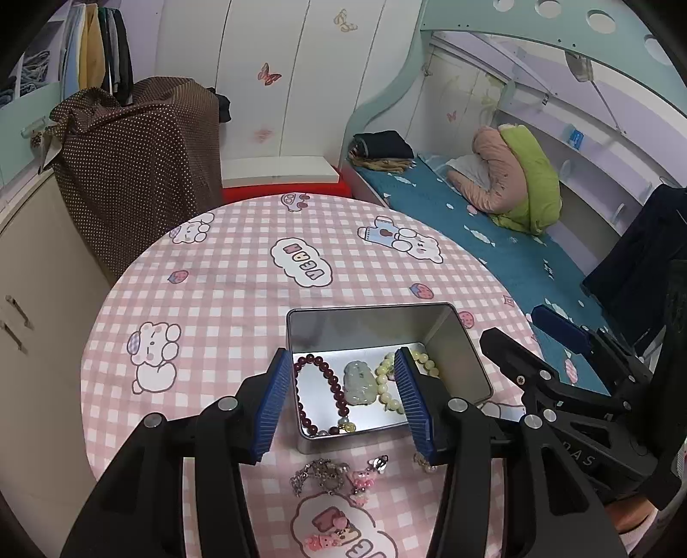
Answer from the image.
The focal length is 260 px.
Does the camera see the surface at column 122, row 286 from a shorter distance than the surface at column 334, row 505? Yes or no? No
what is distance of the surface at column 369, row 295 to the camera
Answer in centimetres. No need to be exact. 31 centimeters or so.
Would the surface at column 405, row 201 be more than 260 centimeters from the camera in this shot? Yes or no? No
